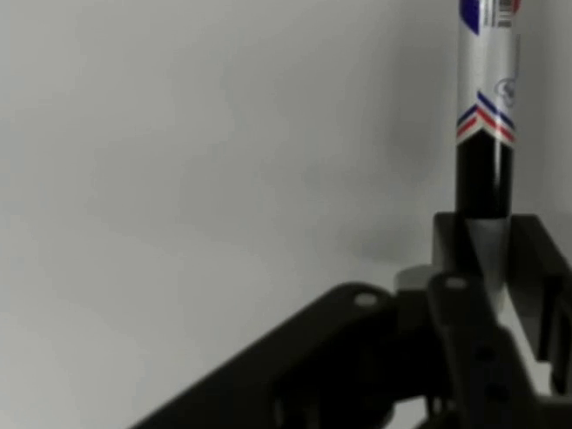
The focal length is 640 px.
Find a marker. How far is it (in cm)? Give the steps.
Pixel: (487, 3)
Edges: (458, 42), (518, 43)
Size in pixels = √((518 - 458)² + (43 - 42)²) = 60 px
Actual size ≈ 1.5 cm
Distance from the camera = focal length · actual size / size in pixels = 640 · 1.5 / 60 = 16.0 cm
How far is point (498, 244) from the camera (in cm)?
16.6
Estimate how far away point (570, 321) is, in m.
0.119
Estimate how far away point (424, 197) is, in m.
0.197
